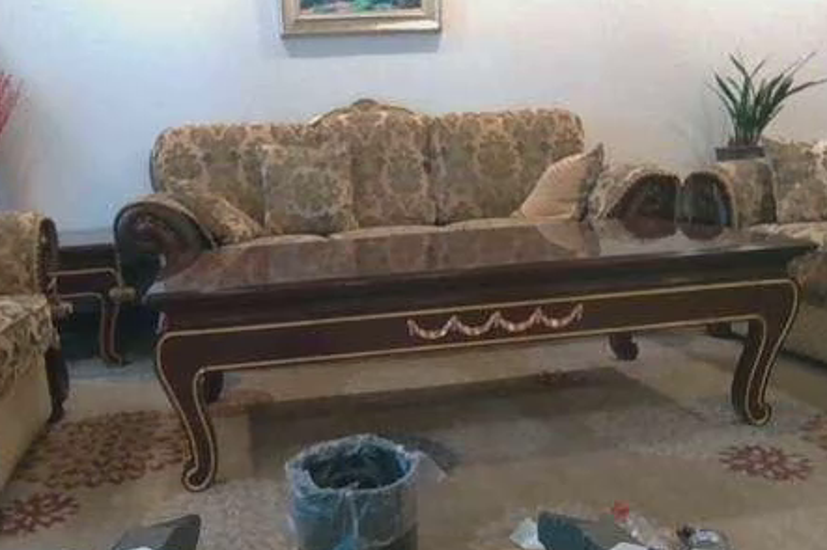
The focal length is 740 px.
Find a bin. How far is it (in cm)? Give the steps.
Position in the image: (355, 513)
Edge pixels: (290, 512), (417, 512)
Size in the image = 417 - 290 = 127 px
True size ≈ 21.6 cm
Distance = focal length * true size / size in the image = 740 * 21.6 / 127 = 125.9 cm
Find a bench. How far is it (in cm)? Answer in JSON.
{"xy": [480, 304], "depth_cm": 183.2}
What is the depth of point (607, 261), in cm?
182.0
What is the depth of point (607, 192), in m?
3.082
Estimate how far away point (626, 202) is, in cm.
302.3
